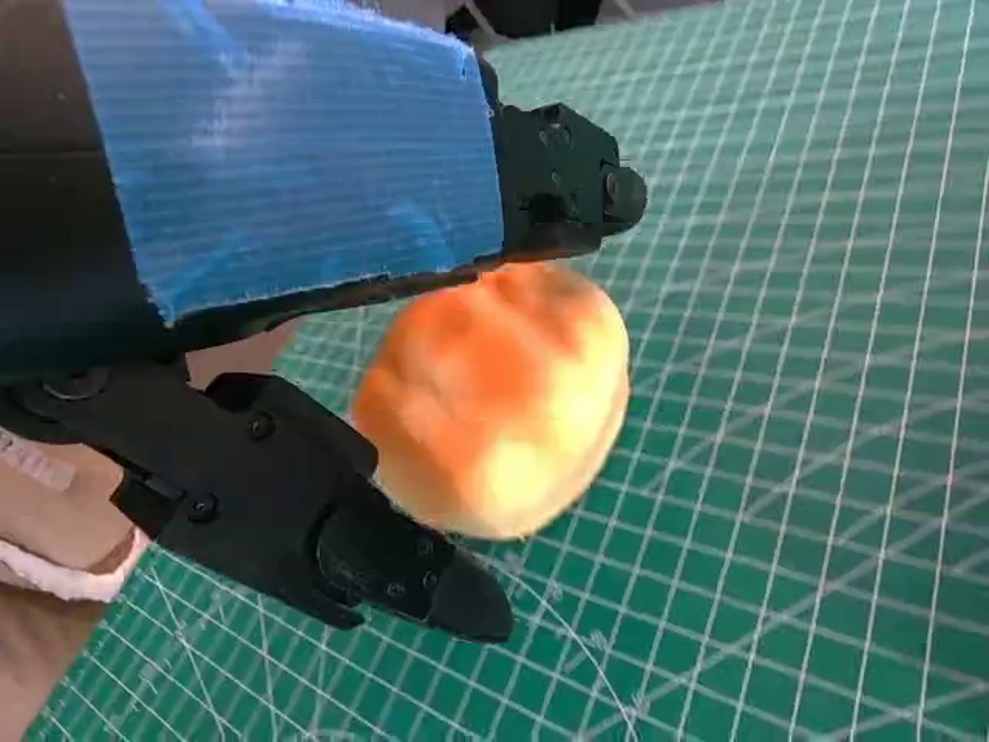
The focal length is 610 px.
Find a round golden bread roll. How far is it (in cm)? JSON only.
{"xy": [504, 394], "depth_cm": 13.8}
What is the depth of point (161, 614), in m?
0.20
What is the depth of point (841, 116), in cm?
20.0
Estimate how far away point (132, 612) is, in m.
0.21
